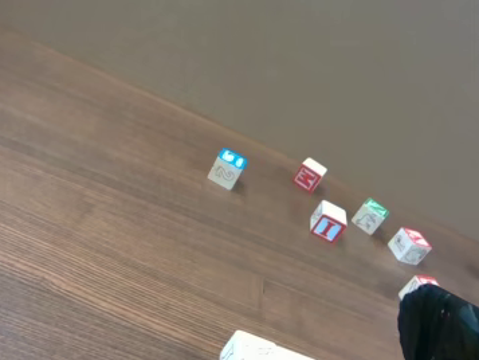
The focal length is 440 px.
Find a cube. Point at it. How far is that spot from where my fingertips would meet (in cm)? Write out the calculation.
Where the fingertips would meet: pixel (199, 308), depth ≈ 9.5 cm
Cube: pixel (408, 245), depth ≈ 50.8 cm
Forward = object depth - fingertip depth = 50.8 - 9.5 = 41.3 cm
Right of the fingertips ≈ 24.1 cm
Down from the fingertips ≈ 7.3 cm
Straight-line distance = sqrt(forward^2 + right^2 + down^2) = sqrt(41.3^2 + 24.1^2 + 7.3^2) = 48.4 cm
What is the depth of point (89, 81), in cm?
57.0
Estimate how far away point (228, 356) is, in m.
0.271
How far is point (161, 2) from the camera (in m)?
0.566
